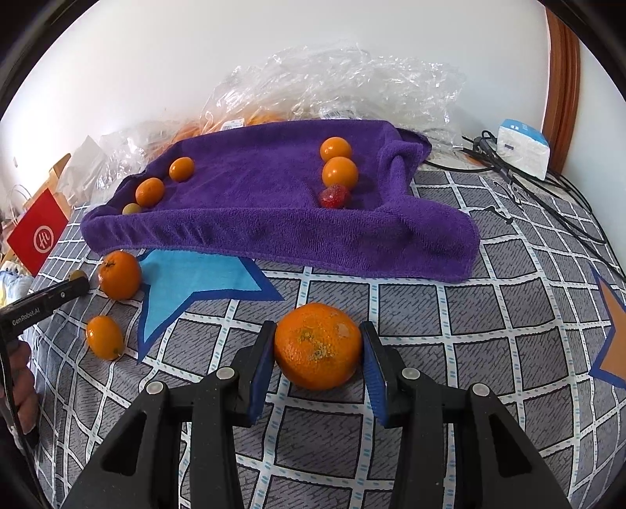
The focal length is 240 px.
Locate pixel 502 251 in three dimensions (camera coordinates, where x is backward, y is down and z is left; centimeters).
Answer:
(-14.2, -1.2, -13.9)

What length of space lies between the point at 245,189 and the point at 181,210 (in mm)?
84

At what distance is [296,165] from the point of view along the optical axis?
0.249 meters

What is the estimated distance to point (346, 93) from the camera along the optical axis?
0.981ft

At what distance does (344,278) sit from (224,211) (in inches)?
3.52

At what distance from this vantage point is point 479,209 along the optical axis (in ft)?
0.572

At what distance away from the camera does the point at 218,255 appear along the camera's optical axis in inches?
6.87

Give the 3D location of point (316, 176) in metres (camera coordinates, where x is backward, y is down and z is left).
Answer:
(-0.225, -0.088, 0.002)

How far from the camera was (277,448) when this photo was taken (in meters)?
0.086

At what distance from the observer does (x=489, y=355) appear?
0.100 m

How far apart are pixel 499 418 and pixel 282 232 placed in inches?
5.61

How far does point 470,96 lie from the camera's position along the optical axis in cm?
29.7

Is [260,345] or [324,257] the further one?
[324,257]

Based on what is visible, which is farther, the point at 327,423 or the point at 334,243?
the point at 334,243

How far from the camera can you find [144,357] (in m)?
0.120

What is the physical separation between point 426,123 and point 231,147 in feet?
0.963

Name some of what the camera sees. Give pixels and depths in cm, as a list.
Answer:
- purple towel [254,227]: 14.7 cm
- plastic bags [339,78]: 29.8 cm
- mandarin [317,346]: 9.5 cm

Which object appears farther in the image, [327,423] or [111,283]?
[111,283]
